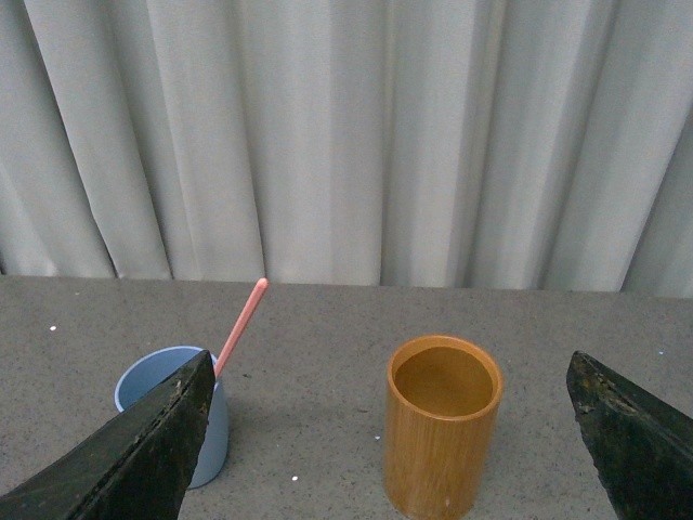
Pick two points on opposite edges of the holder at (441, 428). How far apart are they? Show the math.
Real size ≈ 7.7 cm
Edges: (384, 425), (493, 429)
Size in the image = √((493 - 384)² + (429 - 425)²) = 109 px
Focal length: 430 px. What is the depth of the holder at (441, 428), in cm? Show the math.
Depth = focal length × real size / size in the image = 430 × 7.7 / 109 = 30.4 cm
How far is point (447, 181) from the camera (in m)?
0.556
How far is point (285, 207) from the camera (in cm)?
59.9
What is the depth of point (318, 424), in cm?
42.7
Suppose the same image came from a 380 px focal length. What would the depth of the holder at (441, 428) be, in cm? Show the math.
Depth = focal length × real size / size in the image = 380 × 7.7 / 109 = 26.8 cm
